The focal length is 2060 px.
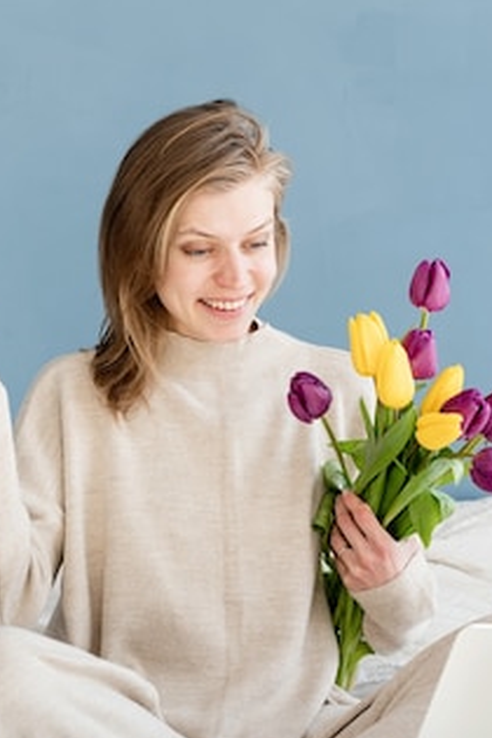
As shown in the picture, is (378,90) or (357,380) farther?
(378,90)

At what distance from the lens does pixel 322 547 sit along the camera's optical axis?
8.14 ft

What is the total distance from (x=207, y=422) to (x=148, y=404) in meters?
0.08

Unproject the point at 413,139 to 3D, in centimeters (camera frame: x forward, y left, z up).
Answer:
(377, -31, 42)

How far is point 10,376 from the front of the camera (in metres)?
3.56

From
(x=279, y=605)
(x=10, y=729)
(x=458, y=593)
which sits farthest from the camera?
(x=458, y=593)

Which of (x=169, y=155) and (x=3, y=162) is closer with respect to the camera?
(x=169, y=155)

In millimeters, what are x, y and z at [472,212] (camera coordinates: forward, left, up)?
(3780, -414, 287)

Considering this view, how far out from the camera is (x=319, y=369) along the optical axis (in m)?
2.64

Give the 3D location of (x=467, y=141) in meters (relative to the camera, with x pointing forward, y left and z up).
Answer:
(3.79, -0.41, 0.42)

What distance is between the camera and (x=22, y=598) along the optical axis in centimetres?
234

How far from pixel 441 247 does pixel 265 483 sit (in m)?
1.35

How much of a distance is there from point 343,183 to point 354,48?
249 millimetres

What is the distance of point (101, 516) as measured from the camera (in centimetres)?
249

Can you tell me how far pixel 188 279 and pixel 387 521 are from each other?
1.25 ft

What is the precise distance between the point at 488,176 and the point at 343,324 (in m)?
0.39

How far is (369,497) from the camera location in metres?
2.37

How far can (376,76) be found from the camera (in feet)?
12.3

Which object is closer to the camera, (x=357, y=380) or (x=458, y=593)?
(x=357, y=380)

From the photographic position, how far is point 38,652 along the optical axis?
2.06 metres

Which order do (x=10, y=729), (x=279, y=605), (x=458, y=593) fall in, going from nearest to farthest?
1. (x=10, y=729)
2. (x=279, y=605)
3. (x=458, y=593)

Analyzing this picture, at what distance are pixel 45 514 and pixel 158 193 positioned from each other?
405mm

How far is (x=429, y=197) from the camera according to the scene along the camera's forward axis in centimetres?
376
